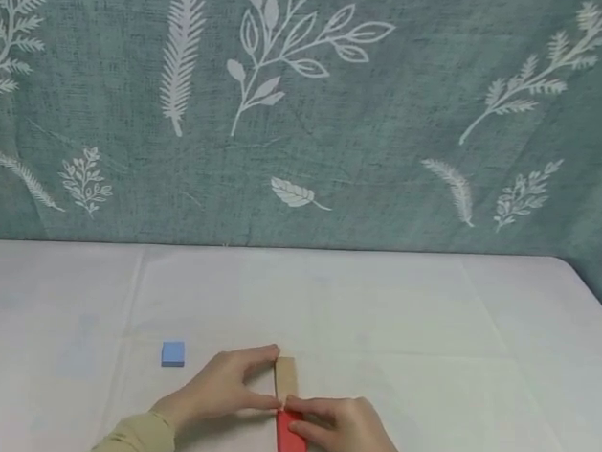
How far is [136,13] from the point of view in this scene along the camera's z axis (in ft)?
1.50

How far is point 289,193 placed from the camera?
0.69 metres

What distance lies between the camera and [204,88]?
1.742ft

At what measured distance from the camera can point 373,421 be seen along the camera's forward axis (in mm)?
536

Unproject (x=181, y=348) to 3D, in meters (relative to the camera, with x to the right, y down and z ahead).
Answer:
(-0.157, 0.178, 0.622)

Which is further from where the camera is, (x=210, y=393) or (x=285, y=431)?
(x=285, y=431)

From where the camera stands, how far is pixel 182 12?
458mm

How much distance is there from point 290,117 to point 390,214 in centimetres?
25.1

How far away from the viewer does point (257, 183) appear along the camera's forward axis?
663 millimetres

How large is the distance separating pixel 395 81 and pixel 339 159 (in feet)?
0.44

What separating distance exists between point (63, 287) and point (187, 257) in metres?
0.20

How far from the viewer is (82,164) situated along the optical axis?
0.59 m

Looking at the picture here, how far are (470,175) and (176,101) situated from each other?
416 mm

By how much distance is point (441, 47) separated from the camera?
549 mm

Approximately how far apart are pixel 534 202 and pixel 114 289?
0.63m

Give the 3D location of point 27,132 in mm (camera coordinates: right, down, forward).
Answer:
(-351, -133, 548)

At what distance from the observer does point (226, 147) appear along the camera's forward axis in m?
0.61

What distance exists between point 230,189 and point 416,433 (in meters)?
0.40

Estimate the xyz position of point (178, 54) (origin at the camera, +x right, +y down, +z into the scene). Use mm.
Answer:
(-133, -210, 490)
